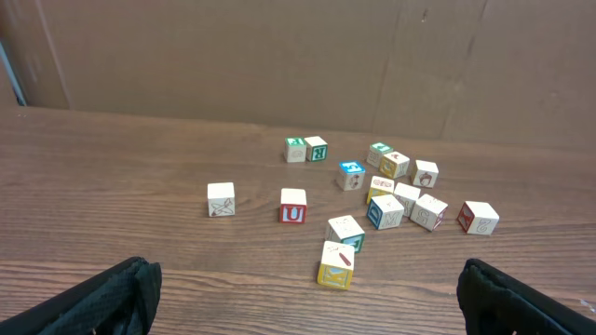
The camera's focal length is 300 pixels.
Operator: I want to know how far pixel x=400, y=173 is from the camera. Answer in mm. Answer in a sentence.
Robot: The depth is 468 mm.
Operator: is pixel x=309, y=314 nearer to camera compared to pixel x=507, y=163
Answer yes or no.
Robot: Yes.
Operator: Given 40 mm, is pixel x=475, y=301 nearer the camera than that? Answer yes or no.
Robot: No.
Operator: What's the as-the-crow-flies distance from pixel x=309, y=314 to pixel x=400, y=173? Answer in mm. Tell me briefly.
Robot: Around 282 mm, point to point.
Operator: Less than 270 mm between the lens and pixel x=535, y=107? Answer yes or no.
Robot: No.
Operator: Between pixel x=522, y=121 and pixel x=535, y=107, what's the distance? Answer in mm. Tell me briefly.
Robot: Best guess: 33 mm.
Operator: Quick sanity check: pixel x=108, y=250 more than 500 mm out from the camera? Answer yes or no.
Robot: No.
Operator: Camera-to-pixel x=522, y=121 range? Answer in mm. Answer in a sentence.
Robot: It's roughly 614 mm from the lens.
